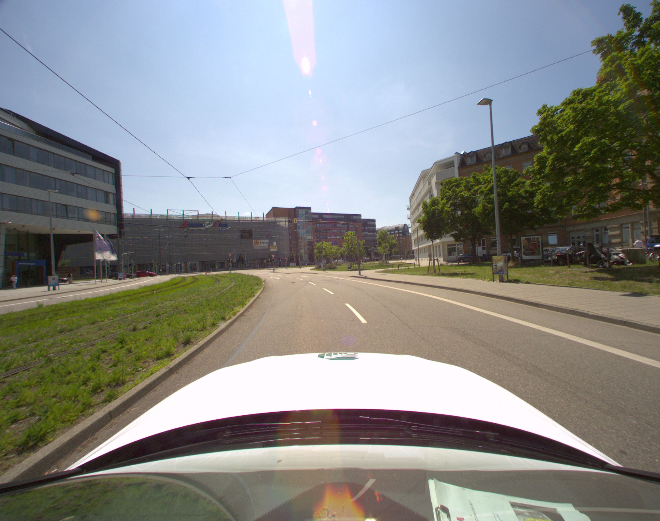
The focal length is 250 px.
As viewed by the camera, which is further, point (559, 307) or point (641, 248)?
point (641, 248)

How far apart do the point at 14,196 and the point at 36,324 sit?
42.4m

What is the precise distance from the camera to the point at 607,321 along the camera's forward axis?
17.8ft

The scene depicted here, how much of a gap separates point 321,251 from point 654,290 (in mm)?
46476

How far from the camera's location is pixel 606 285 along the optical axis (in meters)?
8.61

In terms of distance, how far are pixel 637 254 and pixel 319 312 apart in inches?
747

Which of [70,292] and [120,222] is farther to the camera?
[120,222]

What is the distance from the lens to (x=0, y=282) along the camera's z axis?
102 feet

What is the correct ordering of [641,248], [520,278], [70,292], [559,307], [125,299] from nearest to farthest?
1. [559,307]
2. [520,278]
3. [125,299]
4. [641,248]
5. [70,292]

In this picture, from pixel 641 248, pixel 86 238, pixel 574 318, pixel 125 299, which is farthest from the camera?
pixel 86 238

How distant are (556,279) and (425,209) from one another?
10.2 meters

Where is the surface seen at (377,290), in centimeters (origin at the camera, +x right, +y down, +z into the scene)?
(230, 165, 1312)

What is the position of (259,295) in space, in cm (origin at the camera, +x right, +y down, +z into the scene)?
(-362, 172, 1182)

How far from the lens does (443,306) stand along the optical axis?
785 cm

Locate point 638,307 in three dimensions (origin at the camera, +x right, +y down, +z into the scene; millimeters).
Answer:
(7237, 1130, 5876)

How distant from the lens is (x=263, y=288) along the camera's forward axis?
1516 cm

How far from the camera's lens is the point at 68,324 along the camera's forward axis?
711 centimetres

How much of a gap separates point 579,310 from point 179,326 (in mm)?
9745

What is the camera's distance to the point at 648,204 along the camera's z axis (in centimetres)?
1243

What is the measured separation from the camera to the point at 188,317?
7018 mm

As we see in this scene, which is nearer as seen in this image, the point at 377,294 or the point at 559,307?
the point at 559,307

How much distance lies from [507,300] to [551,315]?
2.15 meters

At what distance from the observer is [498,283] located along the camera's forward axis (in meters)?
11.7
